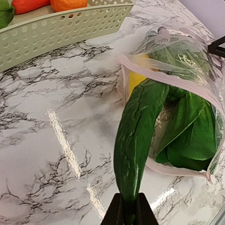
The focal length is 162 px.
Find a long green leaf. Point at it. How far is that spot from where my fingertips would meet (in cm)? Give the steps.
Where the fingertips would meet: pixel (129, 199), depth ≈ 9.3 cm
Long green leaf: pixel (137, 136), depth ≈ 9.8 cm
Ahead = object depth - fingertip depth = 9.8 - 9.3 = 0.5 cm
Right of the fingertips ≈ 0.5 cm
Down from the fingertips ≈ -4.0 cm
Straight-line distance = sqrt(ahead^2 + right^2 + down^2) = sqrt(0.5^2 + 0.5^2 + (-4.0)^2) = 4.1 cm
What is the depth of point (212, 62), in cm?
26.2
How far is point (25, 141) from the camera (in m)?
0.178
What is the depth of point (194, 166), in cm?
21.0
